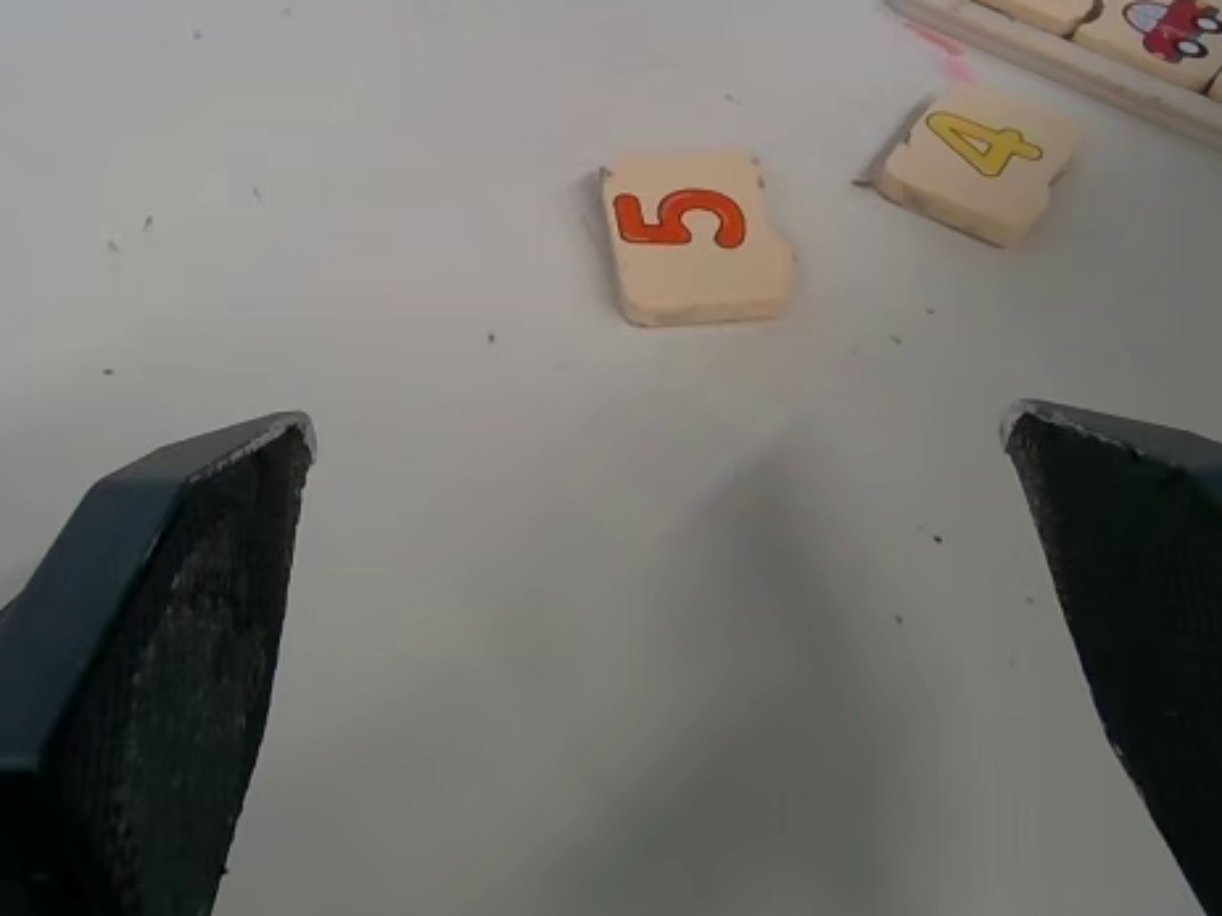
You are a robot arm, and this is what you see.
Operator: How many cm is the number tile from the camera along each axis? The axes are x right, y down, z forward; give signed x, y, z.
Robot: (2.2, -1.3, 16.5)
